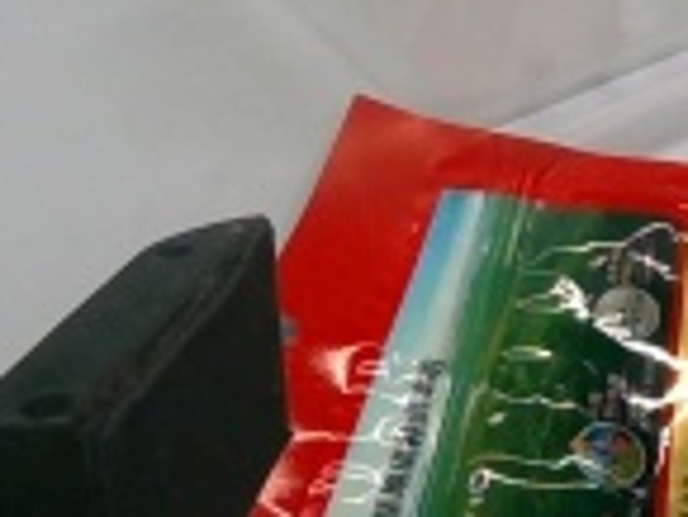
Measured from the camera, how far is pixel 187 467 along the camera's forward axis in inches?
3.20

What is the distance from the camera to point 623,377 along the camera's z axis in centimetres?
20.5

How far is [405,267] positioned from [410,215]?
1.7cm

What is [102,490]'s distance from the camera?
0.229 feet

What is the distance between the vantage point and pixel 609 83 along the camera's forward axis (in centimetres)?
28.6

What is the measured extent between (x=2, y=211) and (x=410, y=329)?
0.354 feet

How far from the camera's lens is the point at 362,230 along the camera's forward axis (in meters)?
0.240

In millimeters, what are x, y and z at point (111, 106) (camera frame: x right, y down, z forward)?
(-60, -41, 292)

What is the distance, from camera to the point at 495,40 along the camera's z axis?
253 mm

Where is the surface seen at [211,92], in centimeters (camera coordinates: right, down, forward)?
(-3.5, -4.6, 29.4)

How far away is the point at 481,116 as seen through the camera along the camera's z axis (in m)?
0.272

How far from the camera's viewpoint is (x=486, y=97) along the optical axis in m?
0.266

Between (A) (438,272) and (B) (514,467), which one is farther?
(A) (438,272)

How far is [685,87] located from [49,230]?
0.171 m

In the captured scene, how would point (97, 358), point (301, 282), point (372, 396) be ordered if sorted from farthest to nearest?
point (301, 282) → point (372, 396) → point (97, 358)

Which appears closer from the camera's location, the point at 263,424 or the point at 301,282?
the point at 263,424

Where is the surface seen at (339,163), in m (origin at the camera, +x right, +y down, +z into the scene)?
(0.000, -0.023, 0.255)

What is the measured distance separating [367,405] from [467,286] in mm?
38

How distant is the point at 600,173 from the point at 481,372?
0.228 ft

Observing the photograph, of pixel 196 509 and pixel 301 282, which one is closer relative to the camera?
pixel 196 509

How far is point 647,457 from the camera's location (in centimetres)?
19.1

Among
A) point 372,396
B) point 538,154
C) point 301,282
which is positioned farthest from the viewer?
point 538,154

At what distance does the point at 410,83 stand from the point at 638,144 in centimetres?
6.2
